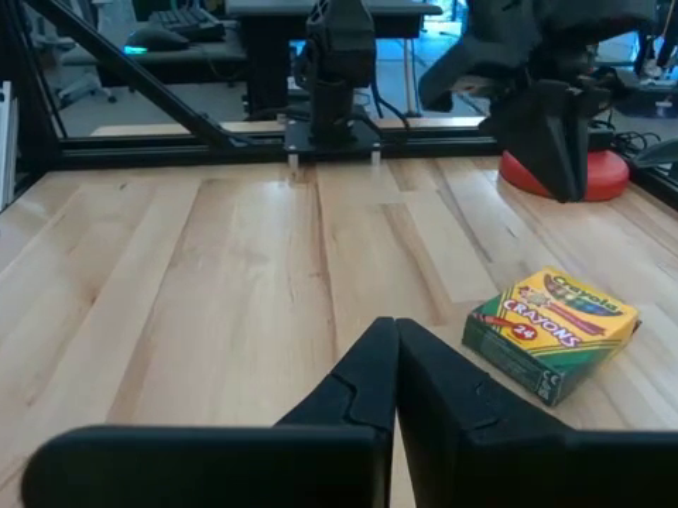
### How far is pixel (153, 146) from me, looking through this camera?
60.7 centimeters.

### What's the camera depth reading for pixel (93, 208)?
49.8 centimeters.

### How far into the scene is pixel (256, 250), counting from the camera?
42.5 centimeters.

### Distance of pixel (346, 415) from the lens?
6.1 centimeters.

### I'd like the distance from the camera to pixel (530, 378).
27.8 centimeters.

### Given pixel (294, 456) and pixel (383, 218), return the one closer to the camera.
Pixel (294, 456).

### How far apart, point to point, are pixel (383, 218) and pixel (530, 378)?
24.1 centimeters.

